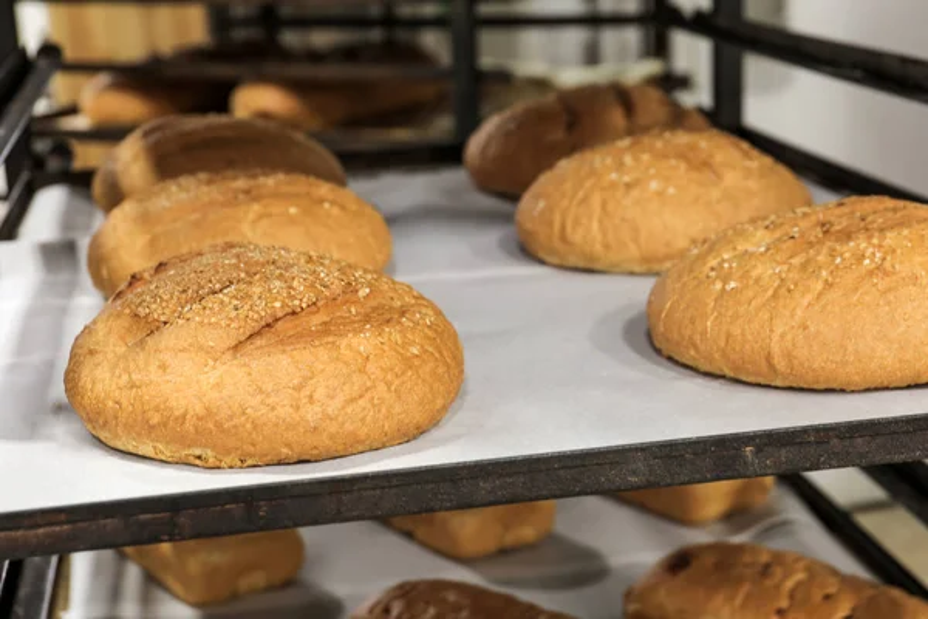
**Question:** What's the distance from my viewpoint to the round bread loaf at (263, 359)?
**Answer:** ~44.2 inches

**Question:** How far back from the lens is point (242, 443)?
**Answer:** ~43.6 inches

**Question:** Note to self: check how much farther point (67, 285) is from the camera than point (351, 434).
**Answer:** ~13.0 inches

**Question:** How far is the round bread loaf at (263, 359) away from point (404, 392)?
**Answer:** ~3.2 inches

